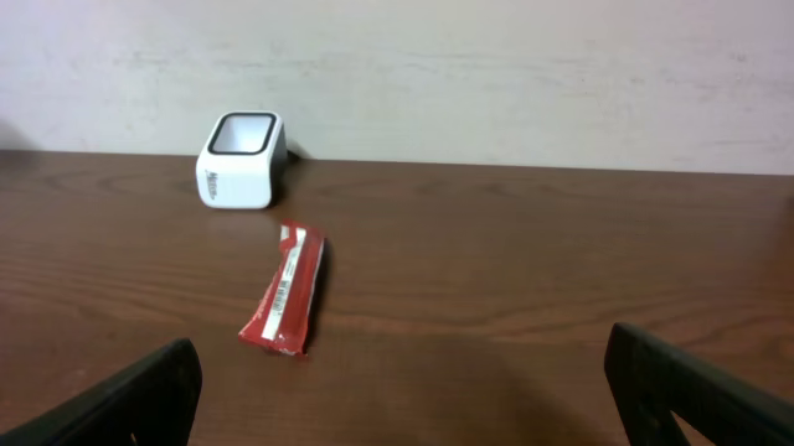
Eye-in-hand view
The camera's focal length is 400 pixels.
Q: Before grasping the package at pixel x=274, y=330, does the gripper need to go left?
A: yes
Q: if the hand moves 10 centimetres straight ahead, does it still fall short of the package
A: yes
